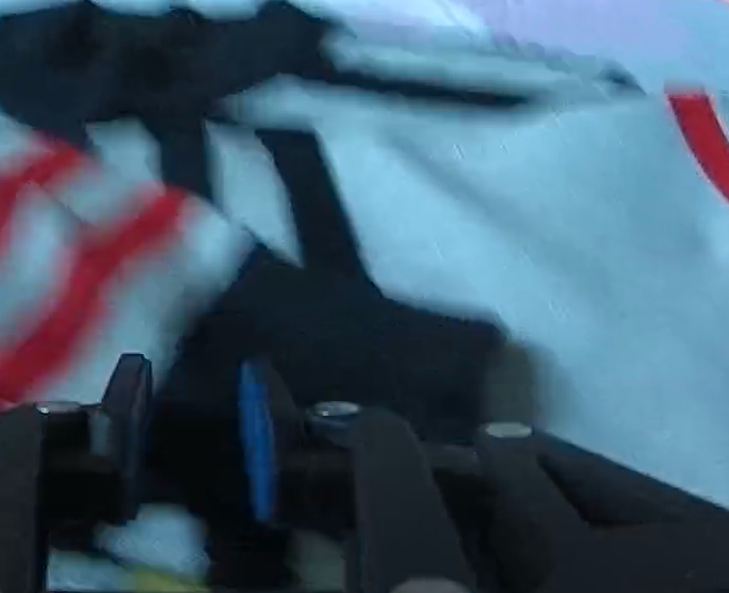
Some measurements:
Tell me the distance from the camera to the surface at (x=665, y=150). Tell me briefly.
Its depth is about 0.259 meters.

Tell me the distance from the camera to the surface at (x=664, y=137). Tell me briefly.
Its depth is about 0.263 meters.

Tell me the distance from the camera to the surface at (x=341, y=77). Tell me briefly.
Its depth is about 0.309 meters.

Tell me the distance from the camera to the surface at (x=398, y=535). Tell me briefly.
Its depth is about 0.073 meters.

Tell me the distance from the camera to the surface at (x=693, y=418). Tell me briefly.
Its depth is about 0.196 meters.

Tell me the distance from the camera to the surface at (x=725, y=300). Tell me briefly.
Its depth is about 0.216 meters.

What depth does the camera see the surface at (x=590, y=97) at? Tell me briefly.
Roughly 0.306 meters from the viewpoint.

